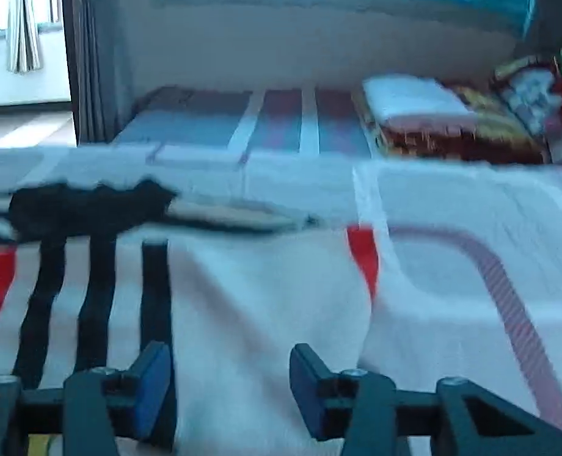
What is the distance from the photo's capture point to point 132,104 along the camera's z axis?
181.5 cm

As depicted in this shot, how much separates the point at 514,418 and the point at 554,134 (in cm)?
143.4

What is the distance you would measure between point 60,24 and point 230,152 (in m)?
3.464

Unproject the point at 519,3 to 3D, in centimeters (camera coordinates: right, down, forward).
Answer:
(117.1, -108.0, 178.4)

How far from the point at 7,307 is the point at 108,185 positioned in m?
0.178

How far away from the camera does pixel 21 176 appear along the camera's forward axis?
1.383ft

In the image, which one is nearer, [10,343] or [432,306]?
[10,343]

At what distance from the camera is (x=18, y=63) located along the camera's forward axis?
305.2 cm

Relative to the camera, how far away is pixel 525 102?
1.391m

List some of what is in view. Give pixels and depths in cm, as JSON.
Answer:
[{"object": "small striped garment", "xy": [48, 296], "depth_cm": 25.9}, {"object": "bed", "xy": [518, 259], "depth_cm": 34.1}]

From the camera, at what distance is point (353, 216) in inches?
15.19

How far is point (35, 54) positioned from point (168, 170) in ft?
11.488

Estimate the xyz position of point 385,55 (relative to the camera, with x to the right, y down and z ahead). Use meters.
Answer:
(0.446, -0.723, 1.780)

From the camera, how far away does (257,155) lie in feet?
1.597

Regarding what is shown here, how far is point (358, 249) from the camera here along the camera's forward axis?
0.315 metres

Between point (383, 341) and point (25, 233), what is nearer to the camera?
point (383, 341)

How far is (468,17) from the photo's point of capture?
170.0 centimetres
